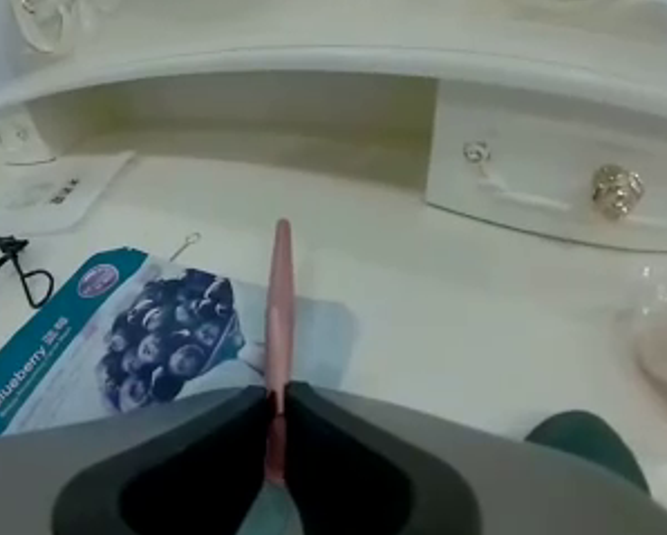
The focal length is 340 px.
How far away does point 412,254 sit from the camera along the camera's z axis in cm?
17.0

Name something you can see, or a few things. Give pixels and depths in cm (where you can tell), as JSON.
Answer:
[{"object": "small knobbed drawer", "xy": [614, 189]}, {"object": "thin pink makeup stick", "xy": [283, 294]}, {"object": "blueberry mask packet", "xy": [108, 334], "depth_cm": 13.1}]

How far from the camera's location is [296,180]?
0.225m

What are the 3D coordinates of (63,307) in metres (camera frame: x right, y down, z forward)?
(-0.136, 0.025, 0.141)

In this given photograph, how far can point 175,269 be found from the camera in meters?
0.160

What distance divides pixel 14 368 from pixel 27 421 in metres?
0.032

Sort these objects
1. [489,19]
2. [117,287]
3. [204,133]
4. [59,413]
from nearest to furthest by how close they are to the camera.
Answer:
[59,413]
[117,287]
[489,19]
[204,133]

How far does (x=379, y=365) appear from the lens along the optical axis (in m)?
0.129

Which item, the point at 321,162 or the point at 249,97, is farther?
the point at 249,97

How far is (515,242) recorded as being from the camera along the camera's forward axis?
0.172 meters

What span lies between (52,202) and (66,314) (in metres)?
0.152

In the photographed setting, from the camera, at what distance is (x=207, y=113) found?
1.017 feet

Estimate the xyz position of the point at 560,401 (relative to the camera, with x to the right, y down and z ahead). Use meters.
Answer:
(0.084, 0.051, 0.113)

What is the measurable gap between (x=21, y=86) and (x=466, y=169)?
17.16 inches

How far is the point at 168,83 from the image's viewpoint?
29.4 centimetres

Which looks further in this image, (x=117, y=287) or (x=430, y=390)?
(x=117, y=287)

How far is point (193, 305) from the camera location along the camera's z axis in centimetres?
14.4

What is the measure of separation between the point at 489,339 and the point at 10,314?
0.244 metres
